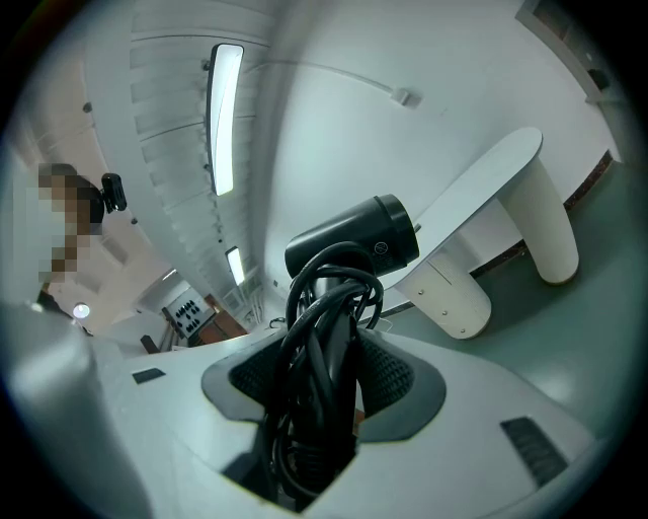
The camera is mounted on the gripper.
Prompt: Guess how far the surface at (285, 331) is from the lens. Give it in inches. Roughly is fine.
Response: 3in

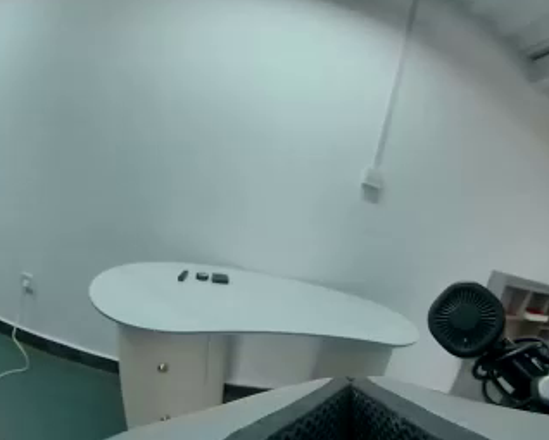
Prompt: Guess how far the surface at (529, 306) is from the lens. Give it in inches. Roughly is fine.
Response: 48in

